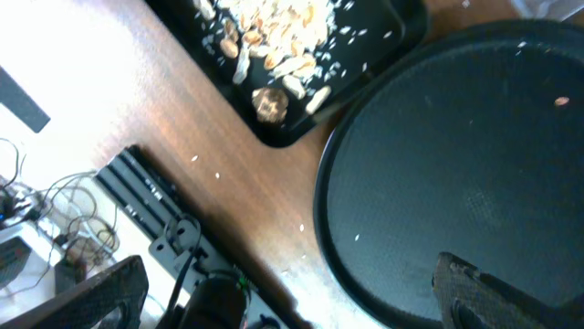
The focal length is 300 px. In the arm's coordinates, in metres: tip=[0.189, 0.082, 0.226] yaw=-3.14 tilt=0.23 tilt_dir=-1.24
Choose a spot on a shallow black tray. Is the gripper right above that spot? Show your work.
Shallow black tray: pixel (381, 16)
Where the gripper would land: (308, 146)
Offset right in the image ≈ 0.068 m
Offset up in the image ≈ 0.131 m
Image right, in the arm's axes = (cos(yaw), sin(yaw)) = (cos(-3.14), sin(-3.14)) = (-1.000, -0.002)
Image up, in the arm's axes = (-sin(yaw), cos(yaw)) = (0.002, -1.000)
Move = offset right · image right + offset up · image up = 0.068 · (-1.000, -0.002) + 0.131 · (0.002, -1.000) = (-0.068, -0.131) m
New position = tip + move = (0.189, 0.082) + (-0.068, -0.131) = (0.121, -0.049) m
Distance to move = √((-0.068)² + (-0.131)²) = 0.148 m
Lined up (within 0.02 m)? 0.148 ≥ 0.02, so no
